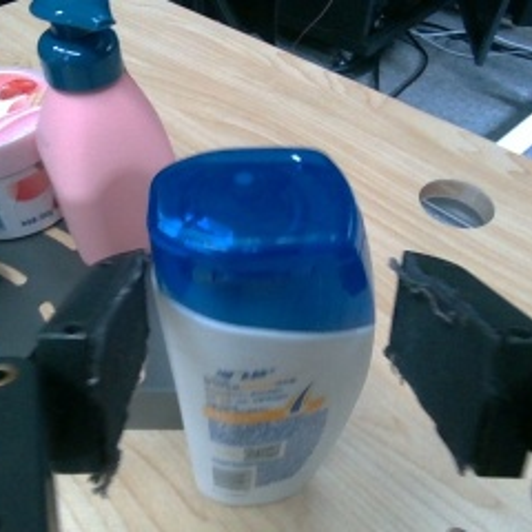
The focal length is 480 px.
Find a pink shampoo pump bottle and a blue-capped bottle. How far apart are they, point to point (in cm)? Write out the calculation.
Pink shampoo pump bottle: at (105, 147), depth ≈ 23.3 cm
Blue-capped bottle: at (260, 271), depth ≈ 9.1 cm
Offset in the image plane ≈ 8.7 cm
Depth offset = 23.3 - 9.1 = 14.2 cm
Total distance = √(offset in the image plane² + depth offset²) = √(8.7² + 14.2²) = 16.7 cm
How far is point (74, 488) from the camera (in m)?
0.22
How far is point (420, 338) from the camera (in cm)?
9.0
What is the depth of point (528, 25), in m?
1.81
